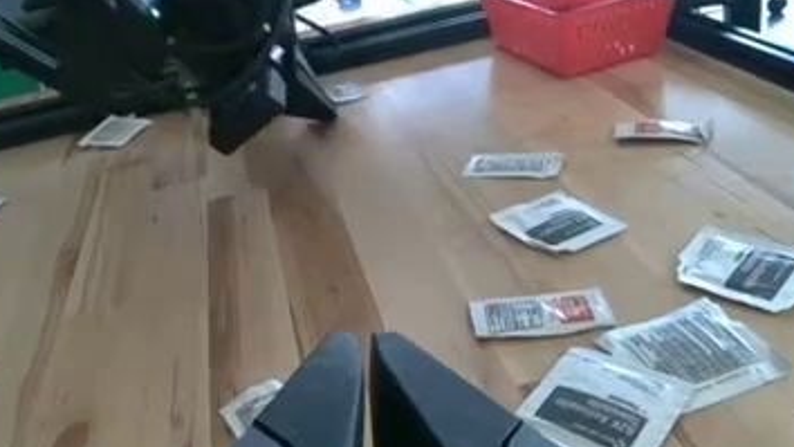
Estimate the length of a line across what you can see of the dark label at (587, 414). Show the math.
Physical size: about 3.5 cm
Opposite edges: (547, 396), (635, 436)
Apparent size = sqrt((635 - 547)^2 + (436 - 396)^2) = 97 px
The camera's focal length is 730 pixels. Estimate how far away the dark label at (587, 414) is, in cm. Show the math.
Distance from the camera = focal length * physical size / apparent size = 730 * 3.5 / 97 = 26.3 cm
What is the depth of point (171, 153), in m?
0.61
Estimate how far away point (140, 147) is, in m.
0.64
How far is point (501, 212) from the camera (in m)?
0.43
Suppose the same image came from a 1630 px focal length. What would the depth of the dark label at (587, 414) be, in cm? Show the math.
Distance from the camera = focal length * physical size / apparent size = 1630 * 3.5 / 97 = 58.8 cm
